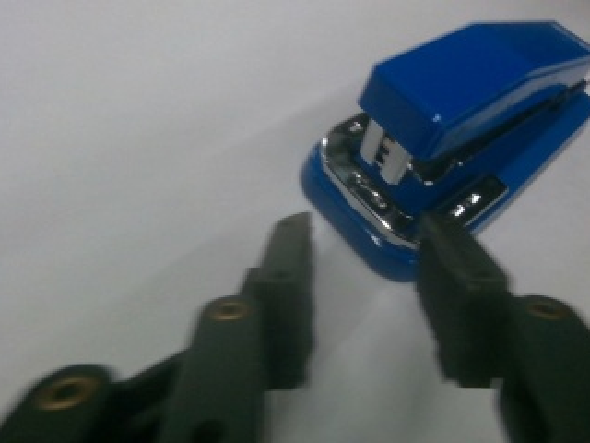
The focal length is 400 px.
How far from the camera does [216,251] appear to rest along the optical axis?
0.401ft

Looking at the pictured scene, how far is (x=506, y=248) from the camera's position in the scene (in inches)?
5.31

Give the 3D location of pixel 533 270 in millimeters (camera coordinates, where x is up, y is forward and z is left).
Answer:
(-17, 131, -82)

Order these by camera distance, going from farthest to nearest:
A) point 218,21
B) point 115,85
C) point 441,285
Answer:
point 218,21 > point 115,85 > point 441,285

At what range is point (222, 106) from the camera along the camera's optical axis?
0.153m

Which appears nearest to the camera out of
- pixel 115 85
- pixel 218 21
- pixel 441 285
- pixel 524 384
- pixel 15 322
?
pixel 524 384

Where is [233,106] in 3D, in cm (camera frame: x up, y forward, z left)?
(4.4, 15.4, 2.3)

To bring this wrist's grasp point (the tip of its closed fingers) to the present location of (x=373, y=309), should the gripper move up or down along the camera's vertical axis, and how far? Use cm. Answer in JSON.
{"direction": "down", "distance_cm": 1.9}

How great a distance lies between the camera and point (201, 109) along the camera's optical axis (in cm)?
15.1

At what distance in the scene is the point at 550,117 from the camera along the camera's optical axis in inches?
6.08

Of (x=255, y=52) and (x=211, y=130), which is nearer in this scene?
(x=211, y=130)

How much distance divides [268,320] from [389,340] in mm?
54

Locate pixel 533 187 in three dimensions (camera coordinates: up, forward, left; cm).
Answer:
(1.4, 15.1, -9.4)

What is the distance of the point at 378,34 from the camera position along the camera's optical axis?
0.190 meters

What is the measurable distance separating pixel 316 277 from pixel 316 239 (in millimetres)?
13

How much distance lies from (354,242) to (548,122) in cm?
10.0

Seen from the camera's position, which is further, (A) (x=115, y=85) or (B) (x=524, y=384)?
(A) (x=115, y=85)

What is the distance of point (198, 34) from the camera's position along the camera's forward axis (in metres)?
0.173

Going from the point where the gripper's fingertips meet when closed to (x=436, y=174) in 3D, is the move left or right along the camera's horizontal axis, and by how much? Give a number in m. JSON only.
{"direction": "right", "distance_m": 0.023}

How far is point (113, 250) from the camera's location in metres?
0.119

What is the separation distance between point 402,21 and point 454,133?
0.435 feet

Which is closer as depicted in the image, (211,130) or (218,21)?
(211,130)

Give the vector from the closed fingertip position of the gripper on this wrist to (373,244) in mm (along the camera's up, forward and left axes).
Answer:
(1, 8, -5)

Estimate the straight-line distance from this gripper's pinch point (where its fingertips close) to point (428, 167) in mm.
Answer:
31

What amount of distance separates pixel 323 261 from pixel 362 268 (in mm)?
12

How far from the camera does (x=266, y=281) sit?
7.3 centimetres

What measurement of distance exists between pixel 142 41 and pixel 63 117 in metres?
0.048
